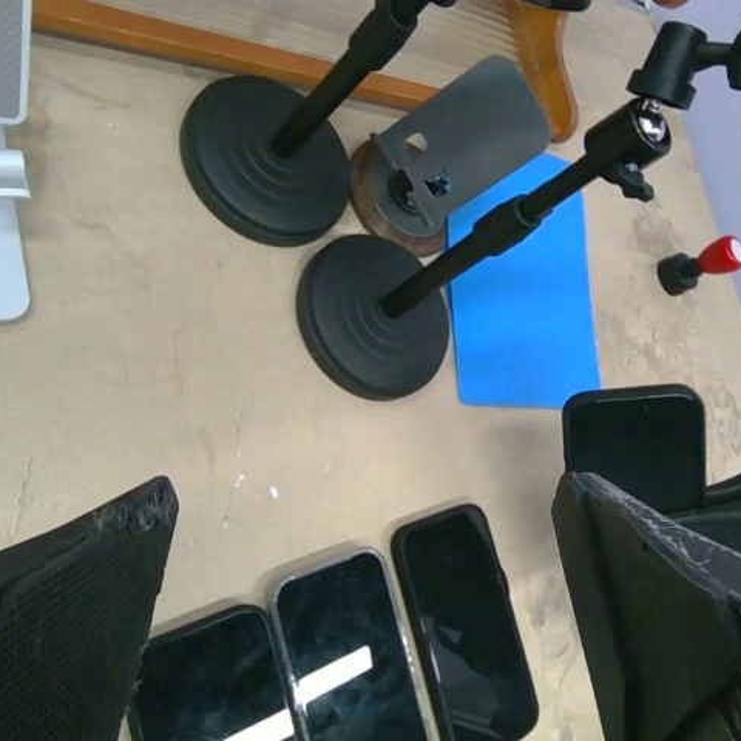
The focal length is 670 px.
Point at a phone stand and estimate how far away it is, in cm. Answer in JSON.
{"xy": [473, 135], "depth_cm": 41.5}
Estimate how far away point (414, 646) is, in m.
0.395
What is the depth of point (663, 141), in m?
0.273
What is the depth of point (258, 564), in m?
0.356
